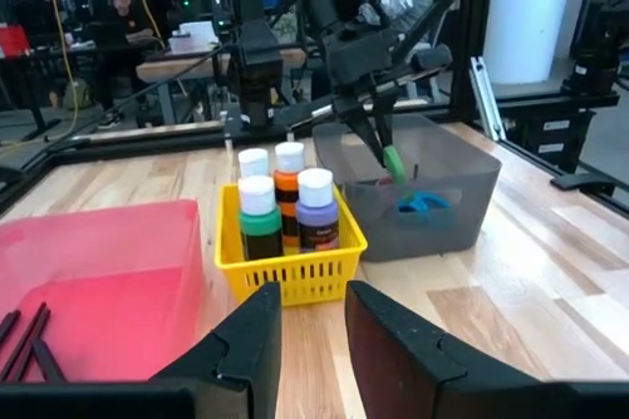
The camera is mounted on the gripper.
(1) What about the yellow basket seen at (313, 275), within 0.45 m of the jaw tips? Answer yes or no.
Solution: yes
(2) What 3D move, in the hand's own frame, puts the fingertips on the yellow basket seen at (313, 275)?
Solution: 0.014 m to the right, 0.084 m down, 0.186 m forward
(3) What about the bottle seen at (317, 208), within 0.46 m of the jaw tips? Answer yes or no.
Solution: yes
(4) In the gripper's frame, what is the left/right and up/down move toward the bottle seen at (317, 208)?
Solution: 0.016 m to the right, 0.036 m down
